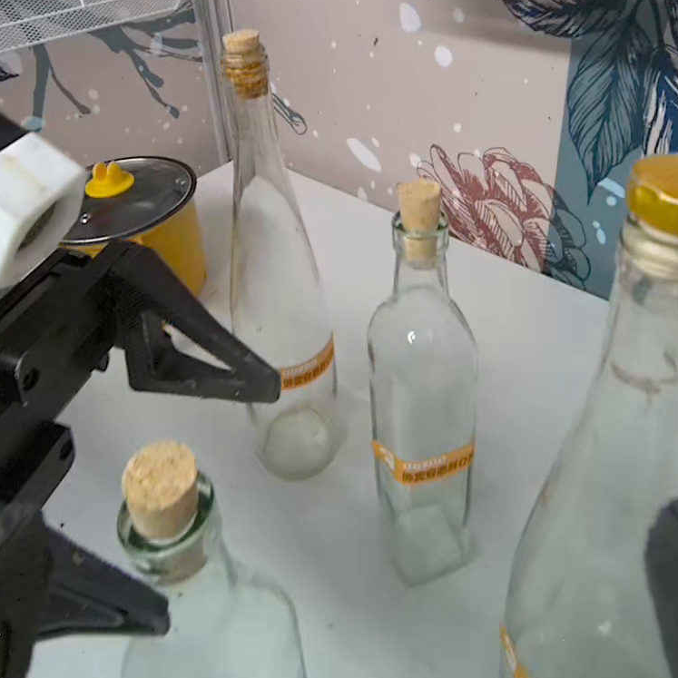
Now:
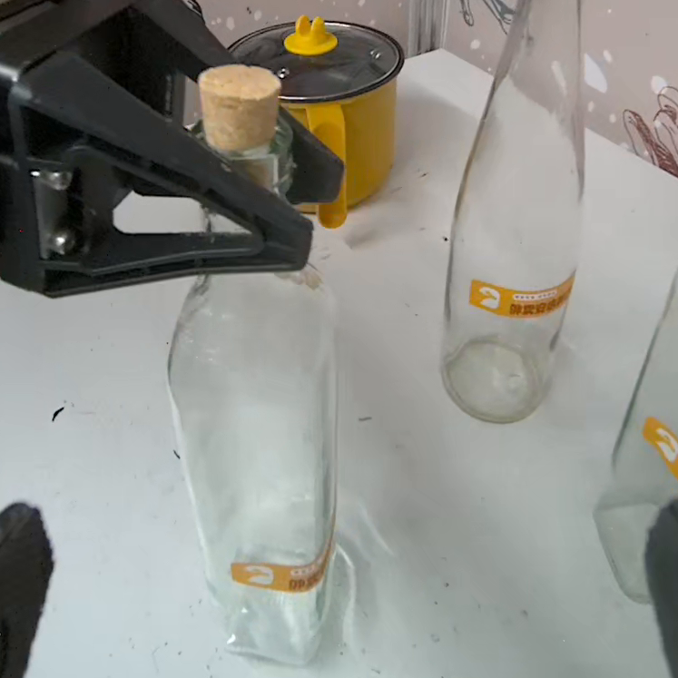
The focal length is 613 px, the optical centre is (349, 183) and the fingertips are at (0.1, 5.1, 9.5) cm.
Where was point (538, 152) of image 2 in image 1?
[279, 259]
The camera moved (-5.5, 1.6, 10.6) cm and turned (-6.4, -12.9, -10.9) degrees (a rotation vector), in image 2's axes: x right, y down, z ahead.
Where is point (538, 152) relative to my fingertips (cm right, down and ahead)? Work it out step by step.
In image 1: (279, 259)
Lens distortion: small
Without the rotation = (279, 259) rotated by (6.4, 12.9, 10.9) degrees = (410, 189)
Parallax in x = 410 - 538 = -128 px
Pixels from centre = 410 - 349 = 61 px
Depth = (focal length · move right - pixels from centre · move ahead) / parallax = (613 · (-5.5) - 61 · 10.6) / (-128) = (-3371.5 - 646.6) / (-128) = -4018.1 / (-128) = 31.4 cm
Right of the camera = (x - centre x) · depth / focal length = (538 - 349) · 31.4 / 613 = 9.7 cm
Down from the camera = (y - centre y) · depth / focal length = (152 - 183) · 31.4 / 613 = -1.6 cm
From the fingertips = (right, down, depth) - fingertips = (9.7, -1.6, 31.4) - (0.1, 5.1, 9.5) = (9.6, -6.7, 21.9) cm
Would closing now pinch that exact spot? no
